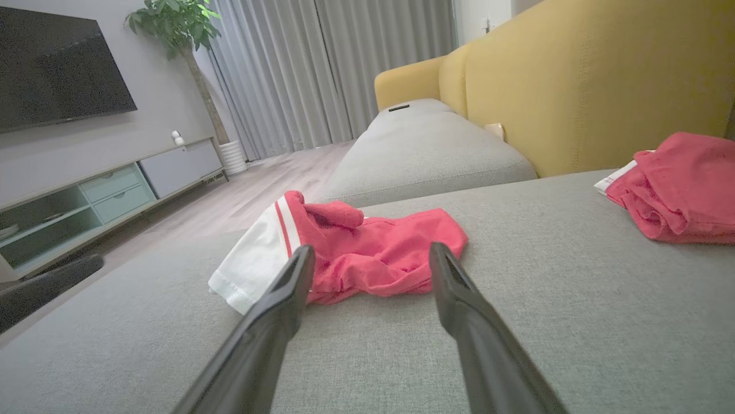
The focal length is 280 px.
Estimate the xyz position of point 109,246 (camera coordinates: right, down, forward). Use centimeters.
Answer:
(-181.2, 12.5, 193.1)

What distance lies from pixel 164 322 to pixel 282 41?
13.361 feet

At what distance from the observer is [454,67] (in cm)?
167.8

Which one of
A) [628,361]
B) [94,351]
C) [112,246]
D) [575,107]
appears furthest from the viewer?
[112,246]

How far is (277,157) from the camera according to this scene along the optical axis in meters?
3.901

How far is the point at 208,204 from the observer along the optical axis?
7.796ft

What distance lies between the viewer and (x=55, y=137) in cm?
187.2

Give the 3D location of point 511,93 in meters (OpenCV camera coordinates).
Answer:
(0.417, -0.392, 0.805)

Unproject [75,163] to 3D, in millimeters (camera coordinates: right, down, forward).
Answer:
(-2146, -486, 1982)

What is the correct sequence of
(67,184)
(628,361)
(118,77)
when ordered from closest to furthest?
(628,361)
(67,184)
(118,77)

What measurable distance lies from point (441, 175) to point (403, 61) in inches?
132.27

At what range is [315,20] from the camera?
333.2 centimetres

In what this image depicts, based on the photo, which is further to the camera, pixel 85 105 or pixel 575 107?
pixel 85 105

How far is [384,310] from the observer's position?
245mm

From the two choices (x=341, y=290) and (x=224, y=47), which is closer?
(x=341, y=290)

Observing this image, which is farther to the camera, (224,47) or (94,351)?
(224,47)

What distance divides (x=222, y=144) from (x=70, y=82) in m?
1.519

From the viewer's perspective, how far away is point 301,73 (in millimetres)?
3603

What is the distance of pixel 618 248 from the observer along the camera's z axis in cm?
24.9

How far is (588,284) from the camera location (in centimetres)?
22.2

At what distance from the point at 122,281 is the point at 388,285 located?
473 millimetres

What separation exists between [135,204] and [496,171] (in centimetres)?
244.7

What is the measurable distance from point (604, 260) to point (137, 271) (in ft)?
2.119
